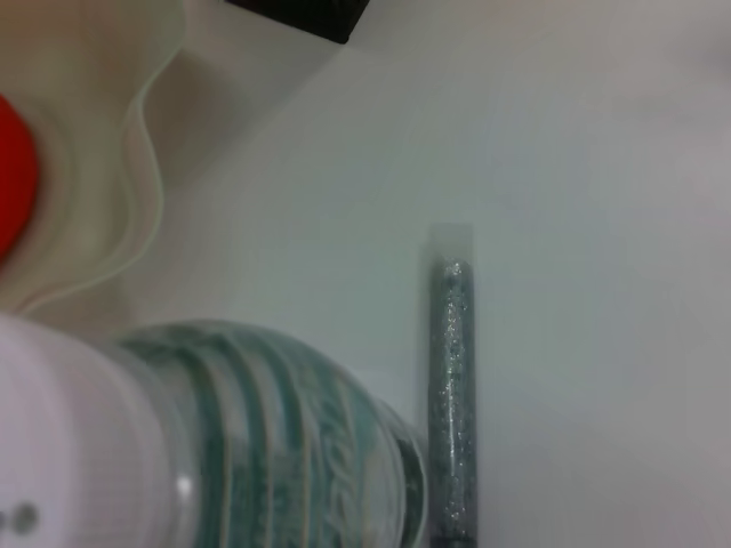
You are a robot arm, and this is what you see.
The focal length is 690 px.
Relative to the camera, pixel column 676, row 198 sits at a depth of 23.1 cm.
distance from pixel column 329, row 51 to pixel column 676, row 198 is roughly 13.7 cm
Measured from the camera, pixel column 471, row 140 is 25.0 cm away.
The camera sees pixel column 450, row 182 at a depth of 24.6 cm.
